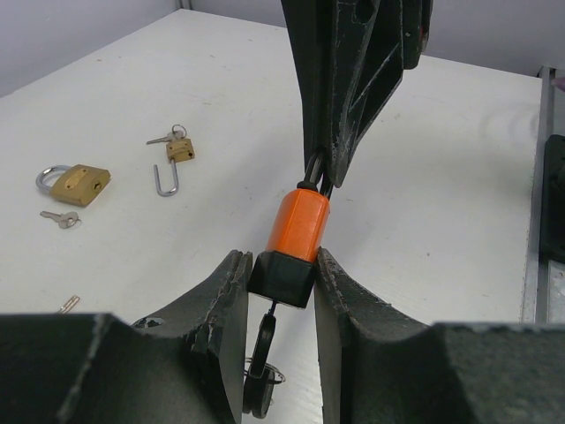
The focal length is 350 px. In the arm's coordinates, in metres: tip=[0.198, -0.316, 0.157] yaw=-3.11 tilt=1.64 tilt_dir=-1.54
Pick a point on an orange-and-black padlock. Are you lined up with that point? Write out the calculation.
Orange-and-black padlock: at (283, 276)
Going straight down, the gripper lands at: (283, 257)
Error right in the image ≈ 0.000 m
Error up in the image ≈ -0.024 m
Image right, in the arm's axes = (cos(yaw), sin(yaw)) = (cos(-3.11), sin(-3.11)) = (-1.000, -0.032)
Image up, in the arm's axes = (-sin(yaw), cos(yaw)) = (0.032, -1.000)
Move = error right × image right + error up × image up = 0.000 × (-1.000, -0.032) + (-0.024) × (0.032, -1.000) = (-0.001, 0.024) m
Target = tip + move = (0.198, -0.316) + (-0.001, 0.024) = (0.197, -0.292) m
Distance to move = √((-0.001)² + 0.024²) = 0.024 m
Lined up (within 0.02 m)? 0.024 ≥ 0.02, so no
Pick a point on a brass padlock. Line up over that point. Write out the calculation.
Brass padlock: at (81, 183)
Going straight down, the gripper lands at: (283, 257)
Error right in the image ≈ -0.213 m
Error up in the image ≈ 0.179 m
Image right, in the arm's axes = (cos(yaw), sin(yaw)) = (cos(-3.11), sin(-3.11)) = (-1.000, -0.032)
Image up, in the arm's axes = (-sin(yaw), cos(yaw)) = (0.032, -1.000)
Move = error right × image right + error up × image up = -0.213 × (-1.000, -0.032) + 0.179 × (0.032, -1.000) = (0.219, -0.172) m
Target = tip + move = (0.198, -0.316) + (0.219, -0.172) = (0.417, -0.488) m
Distance to move = √(0.219² + (-0.172)²) = 0.278 m
Lined up before moving (within 0.02 m)? 0.278 ≥ 0.02, so no
